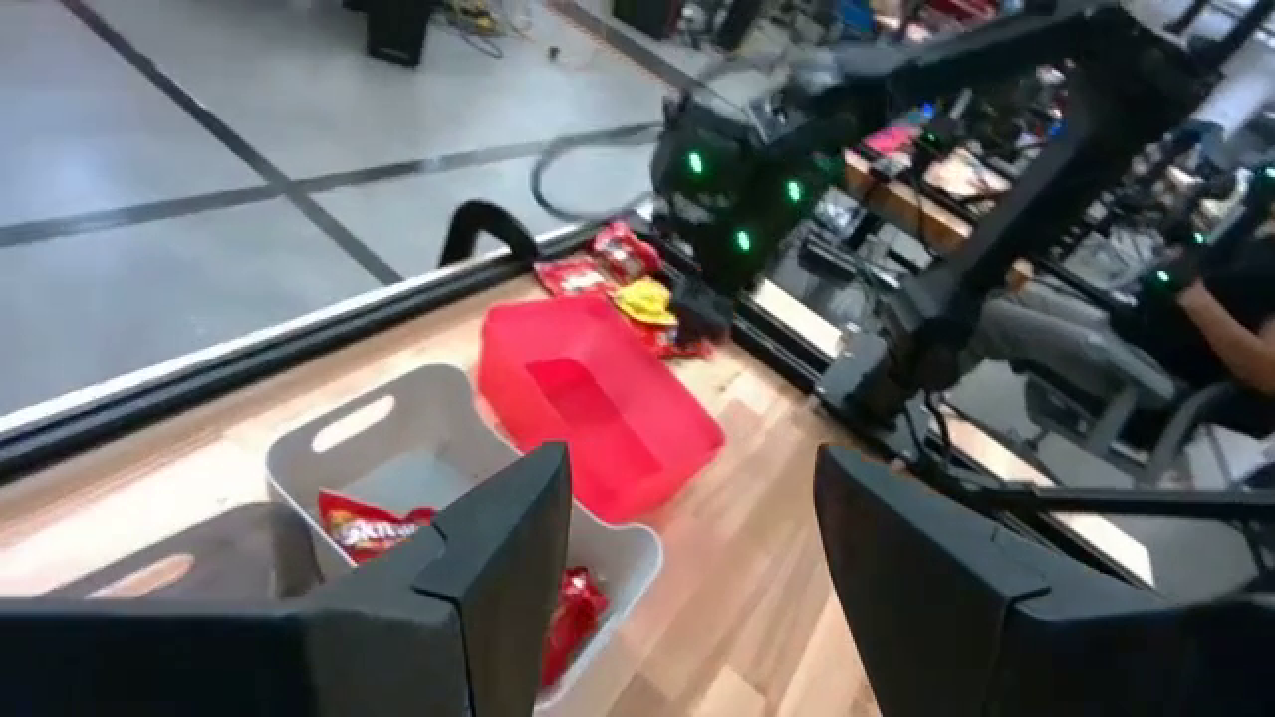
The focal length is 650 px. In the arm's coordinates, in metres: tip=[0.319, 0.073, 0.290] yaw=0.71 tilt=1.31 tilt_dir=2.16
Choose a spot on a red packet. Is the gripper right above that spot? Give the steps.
Red packet: pixel (365, 528)
Where the gripper would land: below the picture
Gap right in the picture ~ -0.074 m
Gap up in the picture ~ 0.169 m
Picture right, in the arm's axes = (cos(yaw), sin(yaw)) = (cos(0.71), sin(0.71)) = (0.758, 0.652)
Picture up, in the arm's axes = (-sin(yaw), cos(yaw)) = (-0.652, 0.758)
Move = gap right * picture right + gap up * picture up = -0.074 * (0.758, 0.652) + 0.169 * (-0.652, 0.758) = (-0.166, 0.080) m
Target = tip + move = (0.319, 0.073) + (-0.166, 0.080) = (0.153, 0.153) m
Distance to move = sqrt((-0.166)**2 + 0.080**2) = 0.184 m
Lined up (within 0.02 m)? 0.184 >= 0.02, so no
